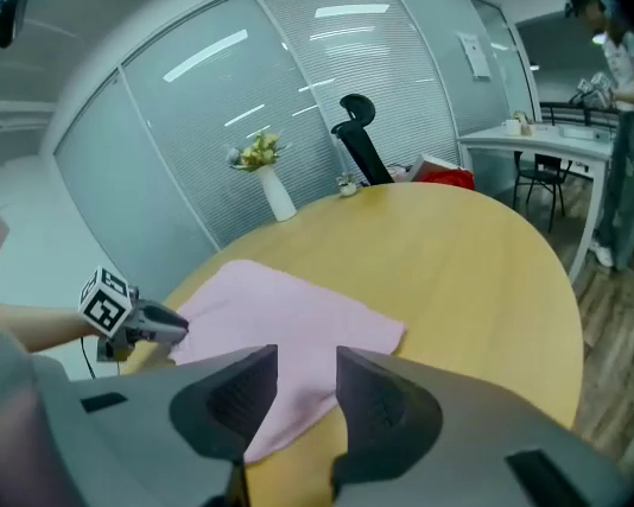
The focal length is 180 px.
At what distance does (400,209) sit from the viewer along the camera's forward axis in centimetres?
41.2

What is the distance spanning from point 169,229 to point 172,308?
1.01 meters

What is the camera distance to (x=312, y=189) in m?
1.20

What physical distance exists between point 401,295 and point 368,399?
0.514ft

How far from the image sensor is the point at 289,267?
0.37 metres

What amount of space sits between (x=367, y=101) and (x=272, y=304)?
898 mm

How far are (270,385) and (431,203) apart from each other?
18.05 inches

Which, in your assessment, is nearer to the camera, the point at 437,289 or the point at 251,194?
the point at 437,289

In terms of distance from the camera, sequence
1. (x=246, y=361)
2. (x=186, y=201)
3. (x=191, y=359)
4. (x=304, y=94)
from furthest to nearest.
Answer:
1. (x=186, y=201)
2. (x=304, y=94)
3. (x=191, y=359)
4. (x=246, y=361)

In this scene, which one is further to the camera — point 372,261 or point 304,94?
point 304,94

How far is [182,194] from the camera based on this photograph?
102.0cm

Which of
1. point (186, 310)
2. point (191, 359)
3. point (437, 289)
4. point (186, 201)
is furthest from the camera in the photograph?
point (186, 201)

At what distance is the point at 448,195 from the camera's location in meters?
0.38

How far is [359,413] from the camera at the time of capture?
0.08 metres

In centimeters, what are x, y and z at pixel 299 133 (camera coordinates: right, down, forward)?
(-10.2, -77.5, 103.2)

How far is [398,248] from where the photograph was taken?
0.943 feet

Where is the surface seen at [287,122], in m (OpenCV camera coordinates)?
(-0.174, -0.833, 0.988)

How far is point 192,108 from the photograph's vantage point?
811 millimetres

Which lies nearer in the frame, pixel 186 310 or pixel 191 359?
pixel 191 359

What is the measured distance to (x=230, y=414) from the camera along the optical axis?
5.7cm

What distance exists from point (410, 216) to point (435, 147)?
1.37 m

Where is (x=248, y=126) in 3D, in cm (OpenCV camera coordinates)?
(-41.9, -80.8, 95.1)

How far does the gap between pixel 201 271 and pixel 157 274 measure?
1097 mm
